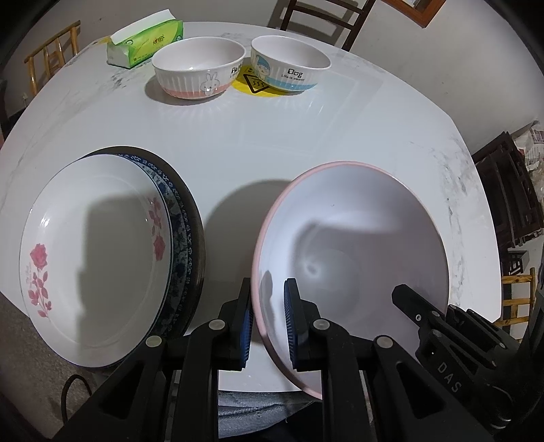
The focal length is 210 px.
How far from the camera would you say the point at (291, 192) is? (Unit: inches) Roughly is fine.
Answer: 4 inches
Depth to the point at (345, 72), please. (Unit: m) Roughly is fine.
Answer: 0.33 meters
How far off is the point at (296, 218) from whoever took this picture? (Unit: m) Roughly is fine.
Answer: 0.15 meters
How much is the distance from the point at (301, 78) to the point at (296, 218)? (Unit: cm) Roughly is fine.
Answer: 19 centimeters
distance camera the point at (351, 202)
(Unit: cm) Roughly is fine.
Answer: 16 centimeters
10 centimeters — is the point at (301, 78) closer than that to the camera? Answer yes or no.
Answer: No
